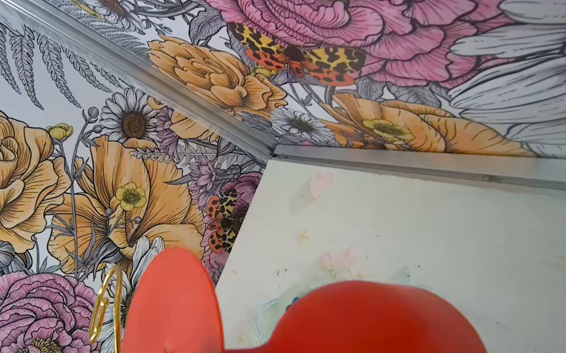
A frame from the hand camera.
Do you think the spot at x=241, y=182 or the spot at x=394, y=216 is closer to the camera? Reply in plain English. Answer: It's the spot at x=394, y=216.
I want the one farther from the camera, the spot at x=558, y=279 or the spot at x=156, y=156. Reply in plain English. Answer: The spot at x=156, y=156 is deeper.
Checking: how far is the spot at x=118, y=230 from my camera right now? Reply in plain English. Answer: Close to 628 millimeters.
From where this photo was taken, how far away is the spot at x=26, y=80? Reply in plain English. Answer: Roughly 505 millimeters from the viewpoint.
